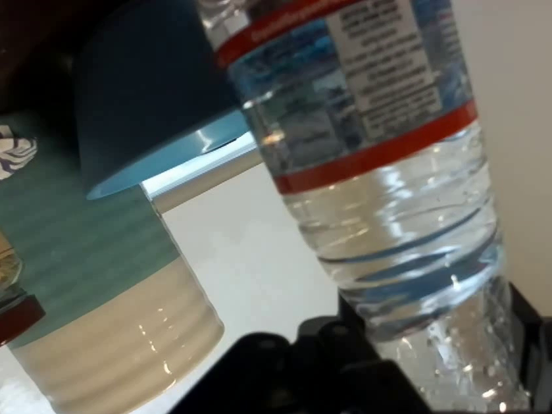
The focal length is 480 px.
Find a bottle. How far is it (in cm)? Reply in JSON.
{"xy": [348, 74], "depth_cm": 10.4}
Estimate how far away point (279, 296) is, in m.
1.161
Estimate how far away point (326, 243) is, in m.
0.127
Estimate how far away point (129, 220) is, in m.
0.324
